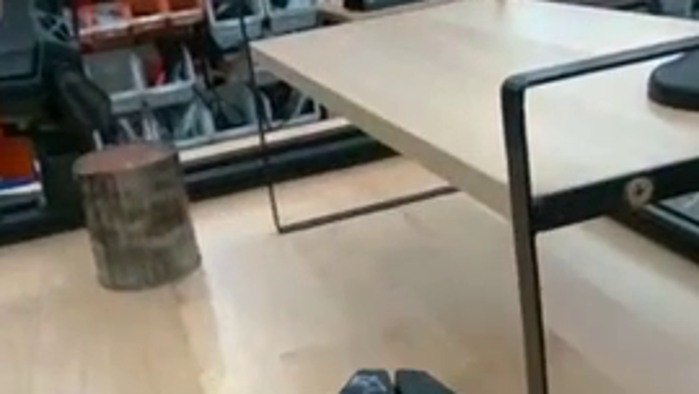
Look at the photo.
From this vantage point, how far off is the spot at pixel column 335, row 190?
It's about 74.0 centimetres away.
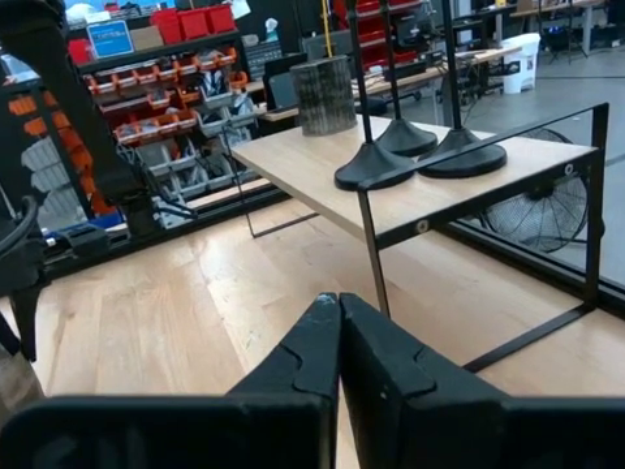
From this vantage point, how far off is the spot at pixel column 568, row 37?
It's about 521.4 centimetres away.
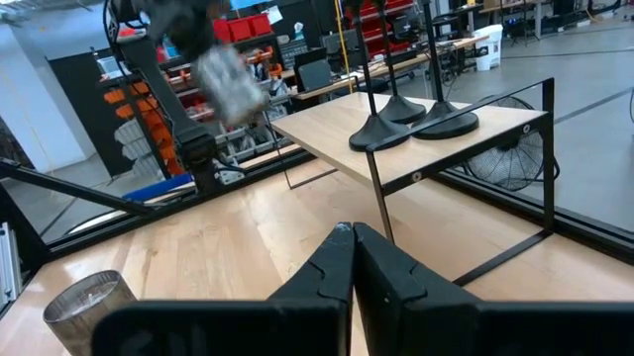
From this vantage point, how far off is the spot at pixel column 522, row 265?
It's about 33.6 centimetres away.
